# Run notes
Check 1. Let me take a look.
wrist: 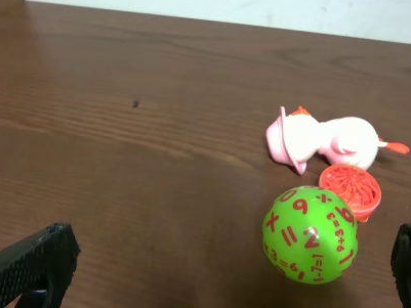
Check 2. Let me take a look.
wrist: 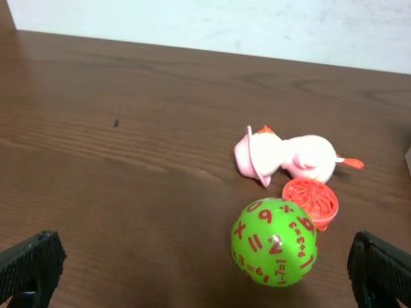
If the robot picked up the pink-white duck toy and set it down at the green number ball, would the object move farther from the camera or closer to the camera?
closer
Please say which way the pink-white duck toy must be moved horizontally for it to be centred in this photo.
left
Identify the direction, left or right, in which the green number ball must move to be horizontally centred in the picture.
left
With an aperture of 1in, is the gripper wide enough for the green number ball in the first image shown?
Nope.
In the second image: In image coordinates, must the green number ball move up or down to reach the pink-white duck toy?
up
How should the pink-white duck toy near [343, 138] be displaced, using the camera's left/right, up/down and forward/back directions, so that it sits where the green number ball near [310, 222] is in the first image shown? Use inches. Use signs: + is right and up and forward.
-2.1, -1.9, -3.7
